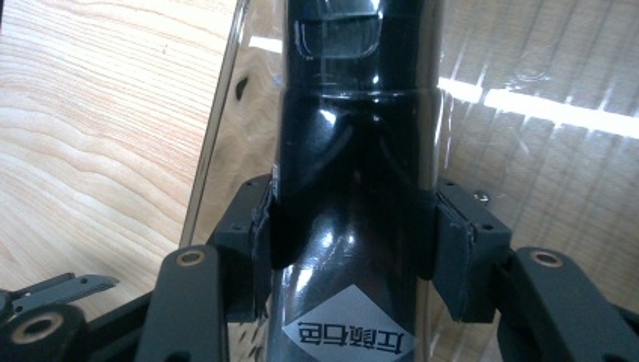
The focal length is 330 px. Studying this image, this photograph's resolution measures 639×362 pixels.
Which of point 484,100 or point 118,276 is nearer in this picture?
point 484,100

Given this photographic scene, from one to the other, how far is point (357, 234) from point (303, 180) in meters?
0.018

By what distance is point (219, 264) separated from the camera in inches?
2.58

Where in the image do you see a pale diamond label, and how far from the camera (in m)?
[350, 332], 0.078 m

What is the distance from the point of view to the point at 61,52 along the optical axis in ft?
0.757

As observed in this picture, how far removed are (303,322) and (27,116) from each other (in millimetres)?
293

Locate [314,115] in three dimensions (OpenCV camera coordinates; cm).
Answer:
(-0.1, -1.5, 7.4)

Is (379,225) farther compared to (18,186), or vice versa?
(18,186)

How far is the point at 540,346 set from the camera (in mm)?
52

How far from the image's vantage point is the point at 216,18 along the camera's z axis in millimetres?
177

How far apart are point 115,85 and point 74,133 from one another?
0.054m

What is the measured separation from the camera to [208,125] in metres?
0.185

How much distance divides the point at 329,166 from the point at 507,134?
91mm

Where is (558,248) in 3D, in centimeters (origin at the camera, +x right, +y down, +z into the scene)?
(9.1, 2.6, 12.4)

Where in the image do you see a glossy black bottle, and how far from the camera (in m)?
[354, 151], 0.073 m

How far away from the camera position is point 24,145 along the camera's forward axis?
25.6 cm

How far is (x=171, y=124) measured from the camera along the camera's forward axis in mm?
196

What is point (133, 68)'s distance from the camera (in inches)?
8.05

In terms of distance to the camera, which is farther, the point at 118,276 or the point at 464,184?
the point at 118,276
